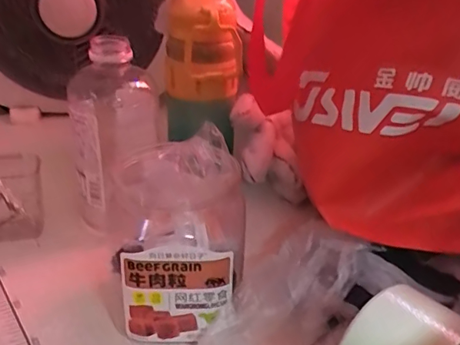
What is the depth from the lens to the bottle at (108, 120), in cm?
51.3
